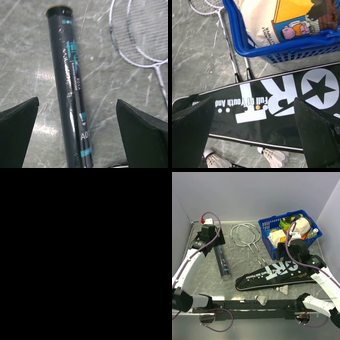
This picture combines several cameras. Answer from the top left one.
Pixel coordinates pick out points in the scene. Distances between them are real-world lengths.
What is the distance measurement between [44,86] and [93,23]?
22.7 centimetres

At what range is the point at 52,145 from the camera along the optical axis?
0.364 m

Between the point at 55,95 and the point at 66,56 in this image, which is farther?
the point at 55,95

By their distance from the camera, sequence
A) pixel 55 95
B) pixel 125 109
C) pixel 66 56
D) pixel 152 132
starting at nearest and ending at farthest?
pixel 152 132, pixel 125 109, pixel 66 56, pixel 55 95

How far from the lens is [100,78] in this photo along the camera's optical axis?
1.262 ft

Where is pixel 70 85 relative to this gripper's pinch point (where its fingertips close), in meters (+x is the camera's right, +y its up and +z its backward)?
(-0.024, 0.014, -0.163)

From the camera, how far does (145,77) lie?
0.395 metres

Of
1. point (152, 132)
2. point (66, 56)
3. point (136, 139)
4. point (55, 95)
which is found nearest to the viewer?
point (152, 132)

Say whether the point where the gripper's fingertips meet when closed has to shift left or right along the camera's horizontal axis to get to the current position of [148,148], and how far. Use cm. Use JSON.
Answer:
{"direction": "right", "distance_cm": 4.4}

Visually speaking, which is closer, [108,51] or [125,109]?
[125,109]

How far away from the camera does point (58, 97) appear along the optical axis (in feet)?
1.072

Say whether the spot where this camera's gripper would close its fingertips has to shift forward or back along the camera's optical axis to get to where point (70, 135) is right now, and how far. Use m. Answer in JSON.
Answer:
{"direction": "forward", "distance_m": 0.160}

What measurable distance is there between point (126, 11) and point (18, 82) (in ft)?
1.204

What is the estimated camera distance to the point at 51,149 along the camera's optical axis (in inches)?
14.31

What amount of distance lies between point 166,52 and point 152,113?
185mm

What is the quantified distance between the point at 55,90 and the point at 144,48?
0.281 metres

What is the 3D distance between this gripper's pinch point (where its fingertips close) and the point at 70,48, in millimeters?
198

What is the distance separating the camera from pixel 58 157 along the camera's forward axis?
364 millimetres

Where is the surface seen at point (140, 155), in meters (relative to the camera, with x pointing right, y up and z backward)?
(0.036, -0.046, -0.087)

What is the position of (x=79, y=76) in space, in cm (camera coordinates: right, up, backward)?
(-1.2, 1.7, -32.3)

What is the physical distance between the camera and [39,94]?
0.369 metres

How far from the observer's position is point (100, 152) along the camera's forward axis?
0.373m

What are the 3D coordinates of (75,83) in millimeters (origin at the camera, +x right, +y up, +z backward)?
(-20, 2, -315)

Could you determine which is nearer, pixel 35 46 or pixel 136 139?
pixel 136 139

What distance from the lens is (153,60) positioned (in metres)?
0.398

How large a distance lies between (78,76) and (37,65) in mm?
129

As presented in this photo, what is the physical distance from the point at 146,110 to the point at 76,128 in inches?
8.42
